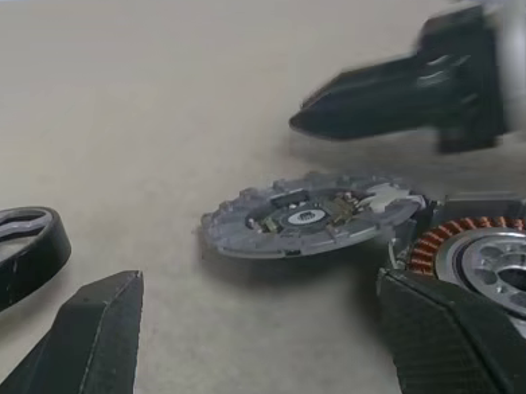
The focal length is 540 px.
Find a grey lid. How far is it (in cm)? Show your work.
Pixel: (319, 211)
Endpoints: (205, 237), (414, 191)
Span in the image = √((414 − 205)² + (237 − 191)²) = 214 px
Actual span ≈ 8.4 cm
Depth = focal length × actual span / span in the image = 540 × 8.4 / 214 = 21.2 cm
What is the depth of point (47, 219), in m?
0.21
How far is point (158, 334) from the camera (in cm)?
19.4
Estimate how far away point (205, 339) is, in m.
0.19
